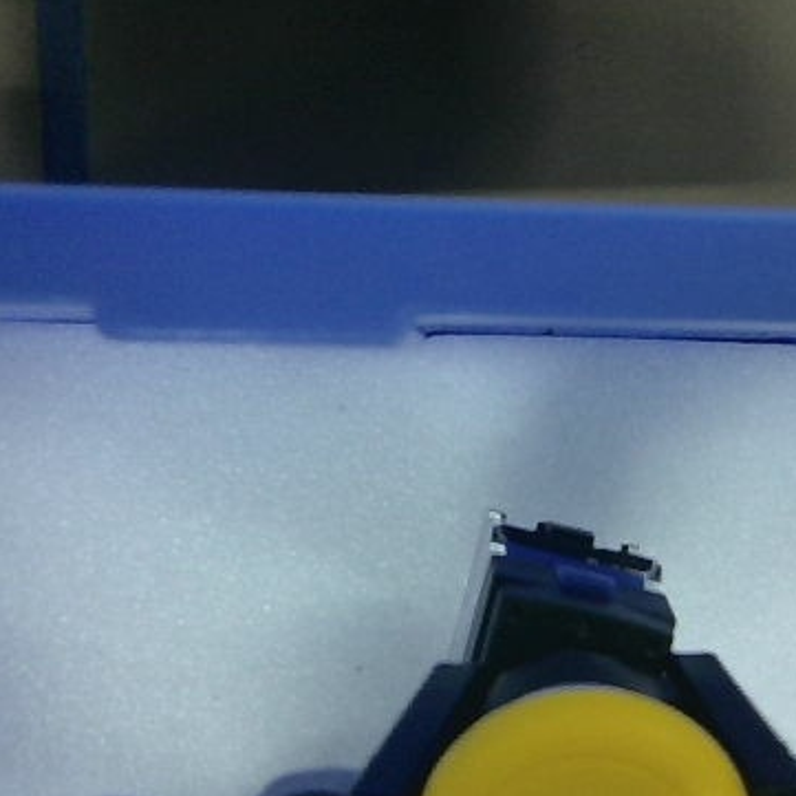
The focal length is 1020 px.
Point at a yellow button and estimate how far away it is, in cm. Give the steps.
Location: (585, 779)
Endpoints: (428, 779), (739, 779)
Size in pixels = 739 - 428 = 311 px
True size ≈ 3.4 cm
Distance from the camera = focal length · true size / size in pixels = 1020 · 3.4 / 311 = 11.2 cm
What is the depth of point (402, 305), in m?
0.10
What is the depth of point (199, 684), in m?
0.21
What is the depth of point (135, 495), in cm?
20.6
